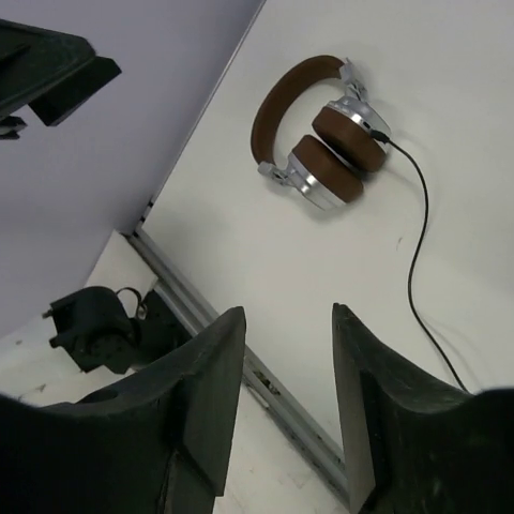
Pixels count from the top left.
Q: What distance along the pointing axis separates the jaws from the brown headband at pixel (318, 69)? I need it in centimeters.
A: Approximately 41.8 centimeters.
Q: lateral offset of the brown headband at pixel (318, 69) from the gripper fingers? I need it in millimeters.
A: 26 millimeters to the right.
